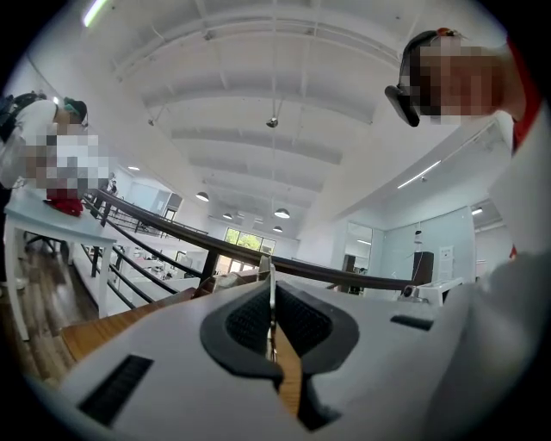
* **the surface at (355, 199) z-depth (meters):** 2.358
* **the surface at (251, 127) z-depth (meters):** 2.970
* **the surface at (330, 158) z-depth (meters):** 3.328
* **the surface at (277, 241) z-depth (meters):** 7.131
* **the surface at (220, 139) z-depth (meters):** 3.431
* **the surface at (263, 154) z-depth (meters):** 3.848
